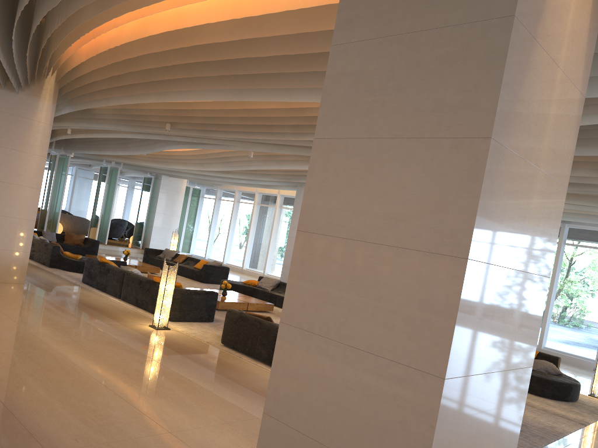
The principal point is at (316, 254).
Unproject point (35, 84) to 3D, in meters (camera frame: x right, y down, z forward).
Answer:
(-5.26, -3.16, 9.68)

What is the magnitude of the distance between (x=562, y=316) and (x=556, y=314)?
163 millimetres

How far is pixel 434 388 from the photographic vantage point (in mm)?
2676

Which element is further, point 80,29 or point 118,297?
point 118,297

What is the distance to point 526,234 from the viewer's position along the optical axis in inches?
123

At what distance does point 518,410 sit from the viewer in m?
3.49

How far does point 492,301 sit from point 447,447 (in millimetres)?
836

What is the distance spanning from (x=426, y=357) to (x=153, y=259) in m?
16.1

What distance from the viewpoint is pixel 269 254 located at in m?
20.9

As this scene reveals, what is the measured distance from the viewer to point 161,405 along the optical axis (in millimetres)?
5012

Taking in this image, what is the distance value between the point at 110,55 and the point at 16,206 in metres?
3.97

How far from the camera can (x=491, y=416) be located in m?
3.16

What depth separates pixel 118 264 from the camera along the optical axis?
11.9 m

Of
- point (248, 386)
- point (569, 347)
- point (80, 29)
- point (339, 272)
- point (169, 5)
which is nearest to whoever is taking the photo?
point (339, 272)

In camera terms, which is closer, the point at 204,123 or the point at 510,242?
the point at 510,242

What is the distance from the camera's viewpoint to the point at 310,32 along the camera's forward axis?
5.40 metres

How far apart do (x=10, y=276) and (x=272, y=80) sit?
686cm

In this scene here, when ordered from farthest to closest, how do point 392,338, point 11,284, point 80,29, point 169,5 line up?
point 11,284 > point 80,29 > point 169,5 > point 392,338

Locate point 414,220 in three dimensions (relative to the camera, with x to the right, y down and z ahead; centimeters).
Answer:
(54, -19, 287)

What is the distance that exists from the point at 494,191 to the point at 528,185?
1.43 ft

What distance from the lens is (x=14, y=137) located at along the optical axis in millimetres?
9561

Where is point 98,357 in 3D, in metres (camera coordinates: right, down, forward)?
(-2.61, 1.24, 6.19)

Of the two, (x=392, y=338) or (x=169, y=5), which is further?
(x=169, y=5)
